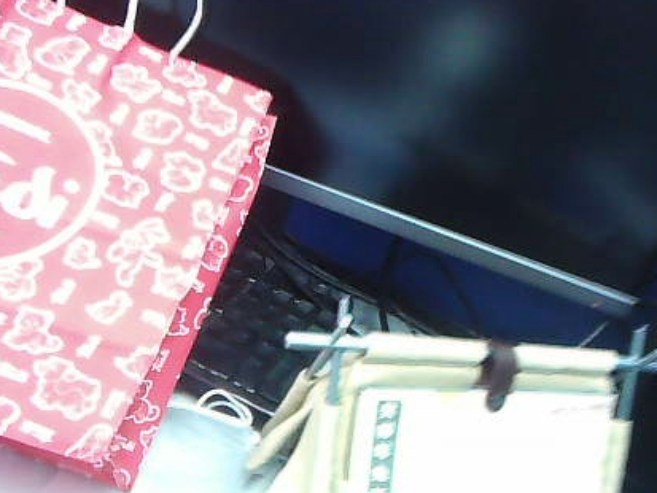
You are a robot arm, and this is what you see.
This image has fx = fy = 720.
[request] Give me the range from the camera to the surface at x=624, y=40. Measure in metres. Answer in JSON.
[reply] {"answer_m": 0.442}
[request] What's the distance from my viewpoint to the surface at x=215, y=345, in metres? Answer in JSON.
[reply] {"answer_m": 0.514}
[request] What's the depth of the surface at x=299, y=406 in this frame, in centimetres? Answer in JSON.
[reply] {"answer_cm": 42.8}
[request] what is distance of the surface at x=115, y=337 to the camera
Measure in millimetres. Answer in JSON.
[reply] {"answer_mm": 386}
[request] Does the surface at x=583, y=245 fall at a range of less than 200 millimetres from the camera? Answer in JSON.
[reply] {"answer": false}
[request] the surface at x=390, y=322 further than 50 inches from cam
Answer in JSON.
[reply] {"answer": false}
